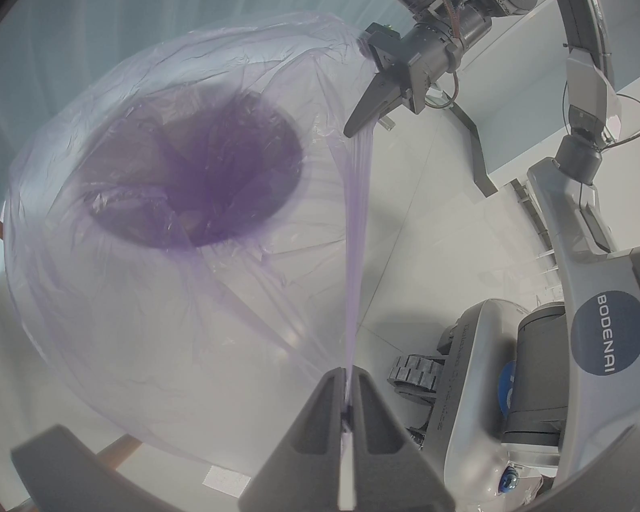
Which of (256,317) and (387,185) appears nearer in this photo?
(256,317)

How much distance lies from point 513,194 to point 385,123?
66.70 inches

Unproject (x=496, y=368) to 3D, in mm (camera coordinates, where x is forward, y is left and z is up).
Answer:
(214, -251, -163)

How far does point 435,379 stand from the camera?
291mm

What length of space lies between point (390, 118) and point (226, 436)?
1.190m

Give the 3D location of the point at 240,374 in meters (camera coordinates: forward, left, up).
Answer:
(0.271, 0.119, -0.170)

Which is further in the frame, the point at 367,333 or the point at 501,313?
the point at 367,333

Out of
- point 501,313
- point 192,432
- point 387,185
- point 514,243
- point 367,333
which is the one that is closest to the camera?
point 192,432

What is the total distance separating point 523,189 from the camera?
1.508 metres

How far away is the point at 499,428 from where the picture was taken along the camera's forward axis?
0.161m

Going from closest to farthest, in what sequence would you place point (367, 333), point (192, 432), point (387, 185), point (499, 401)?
1. point (499, 401)
2. point (192, 432)
3. point (367, 333)
4. point (387, 185)

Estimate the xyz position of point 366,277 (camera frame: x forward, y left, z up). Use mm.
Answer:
(454, -103, -47)

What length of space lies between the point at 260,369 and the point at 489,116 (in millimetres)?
2493

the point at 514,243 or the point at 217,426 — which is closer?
the point at 217,426

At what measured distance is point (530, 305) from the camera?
846mm

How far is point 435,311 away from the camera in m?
0.506

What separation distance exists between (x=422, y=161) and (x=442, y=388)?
86.0 cm

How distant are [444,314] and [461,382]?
33.6cm

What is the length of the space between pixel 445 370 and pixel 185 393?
16.01 inches

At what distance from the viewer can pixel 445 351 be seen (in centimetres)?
38.7

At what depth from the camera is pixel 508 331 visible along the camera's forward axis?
0.255m

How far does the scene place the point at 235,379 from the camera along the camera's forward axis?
270 mm

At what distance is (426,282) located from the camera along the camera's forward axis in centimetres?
53.3
